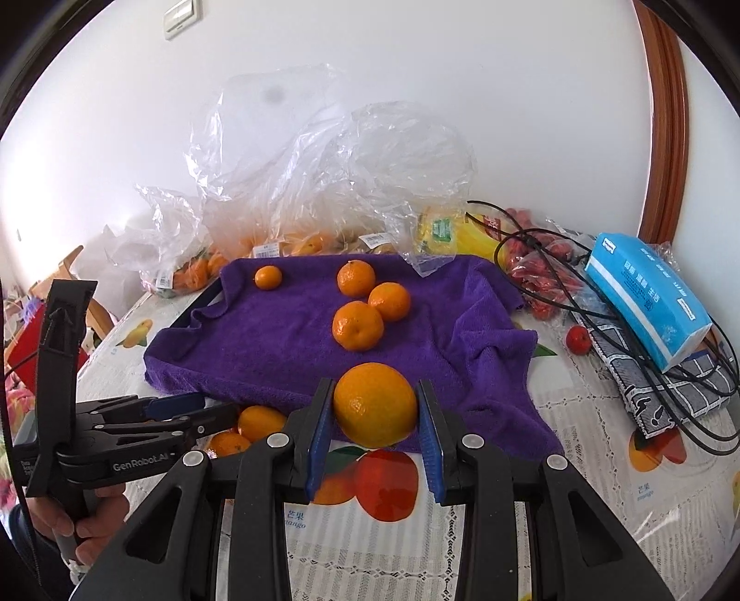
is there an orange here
yes
